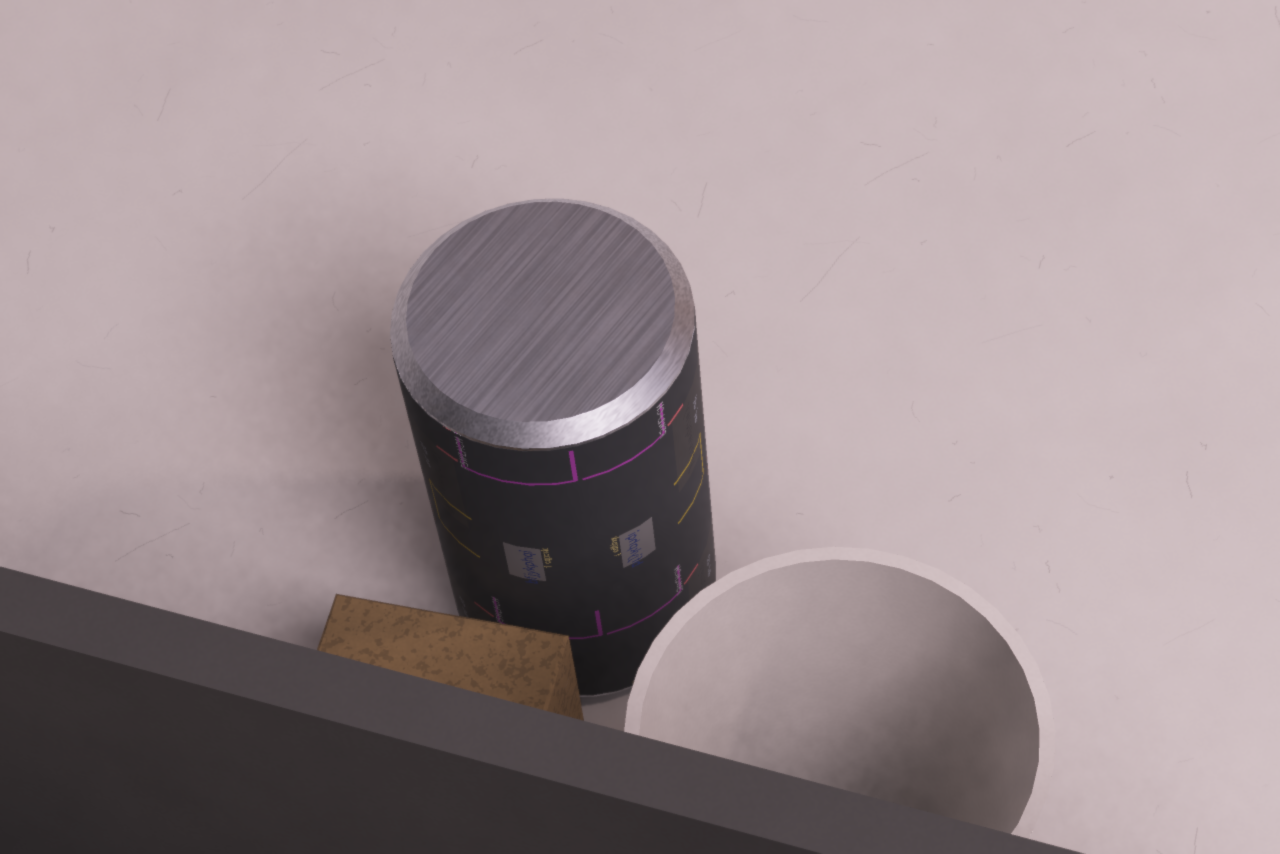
The spot at pixel (401, 307) is how far from the camera? No need to be exact. Use a full sentence.
The spot at pixel (401, 307) appears at a camera distance of 57 cm.
Camera distance of the spot at pixel (148, 771)? No need to be exact. Use a full sentence.
In camera coordinates, the spot at pixel (148, 771) has a depth of 45 cm.
Quick check: how far is the can at (560, 426) from the spot at pixel (413, 396)? No need to be exact. Use a full sentence.
Measured point to point, the can at (560, 426) and the spot at pixel (413, 396) are 3 cm apart.
What's the z-distance of the spot at pixel (1253, 265) from the camera? No need to be exact. Use a full sentence.
In this image, the depth of the spot at pixel (1253, 265) is roughly 71 cm.
